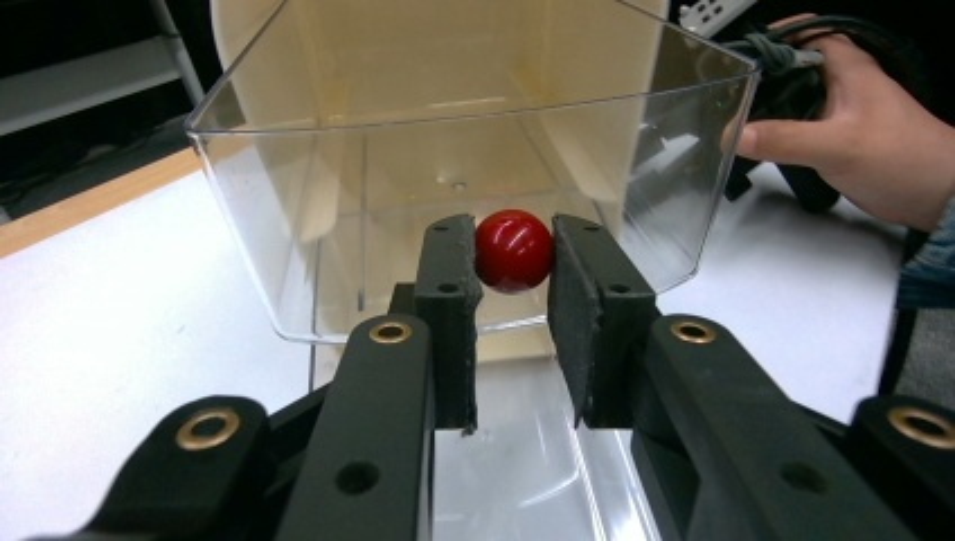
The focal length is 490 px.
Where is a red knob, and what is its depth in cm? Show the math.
Position in the image: (514, 249)
Edge pixels: (513, 210), (513, 291)
Apparent size = 291 − 210 = 81 px
True size ≈ 1.9 cm
Distance = focal length × true size ÷ apparent size = 490 × 1.9 ÷ 81 = 11.5 cm
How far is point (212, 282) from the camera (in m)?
0.316
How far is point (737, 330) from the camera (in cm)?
27.1
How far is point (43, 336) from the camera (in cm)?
28.6
